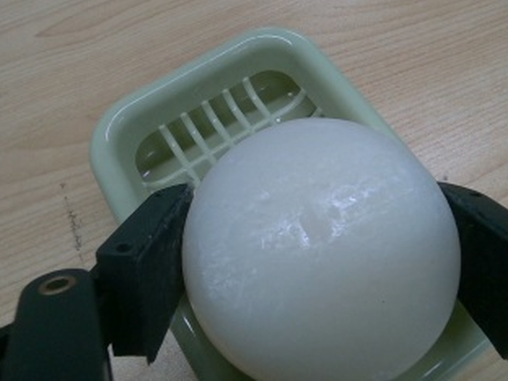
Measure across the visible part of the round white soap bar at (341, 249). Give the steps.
Physical span ≈ 6.1 cm
Edges: (183, 249), (458, 249)
Apparent span = 458 − 183 = 275 px
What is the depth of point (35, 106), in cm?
15.3
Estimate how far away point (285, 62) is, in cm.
12.9
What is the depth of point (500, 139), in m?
0.144
